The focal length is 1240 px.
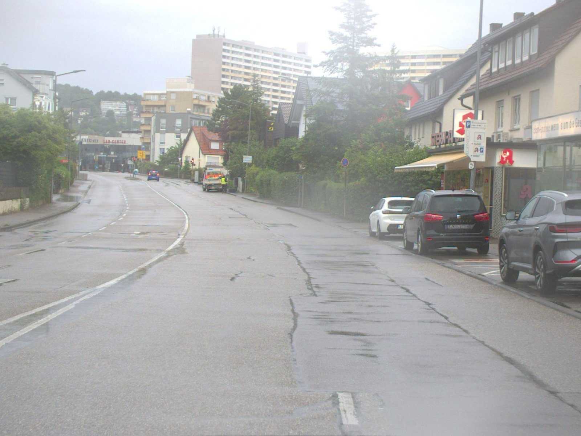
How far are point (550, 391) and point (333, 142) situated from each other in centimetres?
6816

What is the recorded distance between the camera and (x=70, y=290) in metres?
19.1

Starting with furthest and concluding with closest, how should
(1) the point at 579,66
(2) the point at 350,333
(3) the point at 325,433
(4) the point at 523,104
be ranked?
(4) the point at 523,104 > (1) the point at 579,66 > (2) the point at 350,333 > (3) the point at 325,433

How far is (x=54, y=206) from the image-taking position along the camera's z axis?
67068mm

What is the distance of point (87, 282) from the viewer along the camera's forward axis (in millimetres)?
20827

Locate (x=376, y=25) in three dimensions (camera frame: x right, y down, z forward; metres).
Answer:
(5.38, -12.01, 78.37)

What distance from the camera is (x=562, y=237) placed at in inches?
772

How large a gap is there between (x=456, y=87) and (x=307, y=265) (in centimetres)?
4310

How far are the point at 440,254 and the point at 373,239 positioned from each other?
8.36 meters

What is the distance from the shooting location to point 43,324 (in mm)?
14425

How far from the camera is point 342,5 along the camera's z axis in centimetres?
7991

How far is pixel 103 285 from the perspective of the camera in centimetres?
2014

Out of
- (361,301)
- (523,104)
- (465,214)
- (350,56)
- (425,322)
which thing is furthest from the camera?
(350,56)

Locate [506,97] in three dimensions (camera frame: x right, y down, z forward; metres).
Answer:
(9.27, -5.14, 53.52)

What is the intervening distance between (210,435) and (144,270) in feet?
53.5

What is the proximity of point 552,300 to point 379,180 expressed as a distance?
41.2 m

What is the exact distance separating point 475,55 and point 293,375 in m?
58.9

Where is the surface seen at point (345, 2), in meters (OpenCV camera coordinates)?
(3.53, -13.73, 79.84)

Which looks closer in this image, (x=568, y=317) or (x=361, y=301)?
(x=568, y=317)

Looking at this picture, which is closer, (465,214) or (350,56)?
(465,214)

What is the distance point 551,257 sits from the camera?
20.4 m

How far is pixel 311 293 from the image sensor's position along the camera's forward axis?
19.9 metres

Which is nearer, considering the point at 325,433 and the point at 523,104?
the point at 325,433
